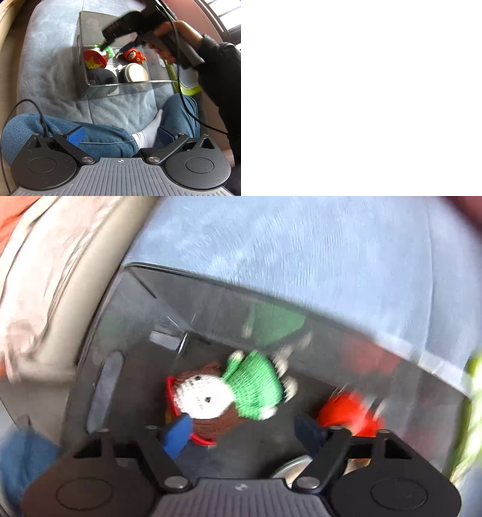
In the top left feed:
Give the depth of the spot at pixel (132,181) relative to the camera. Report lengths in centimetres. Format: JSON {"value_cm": 4.4}
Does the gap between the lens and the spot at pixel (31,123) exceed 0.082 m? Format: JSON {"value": true}
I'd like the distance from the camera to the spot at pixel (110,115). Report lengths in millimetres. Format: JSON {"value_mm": 330}
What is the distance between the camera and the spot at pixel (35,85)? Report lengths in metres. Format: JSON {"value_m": 0.231}
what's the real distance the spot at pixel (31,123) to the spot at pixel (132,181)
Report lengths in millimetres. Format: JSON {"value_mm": 156}
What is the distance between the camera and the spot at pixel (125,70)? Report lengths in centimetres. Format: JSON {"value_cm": 36.0}
